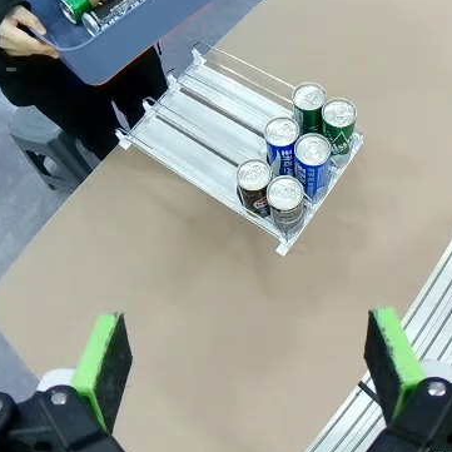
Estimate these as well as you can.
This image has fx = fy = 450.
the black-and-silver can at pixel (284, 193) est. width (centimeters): 5
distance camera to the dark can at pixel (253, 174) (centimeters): 64
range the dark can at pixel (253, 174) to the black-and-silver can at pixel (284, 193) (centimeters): 5
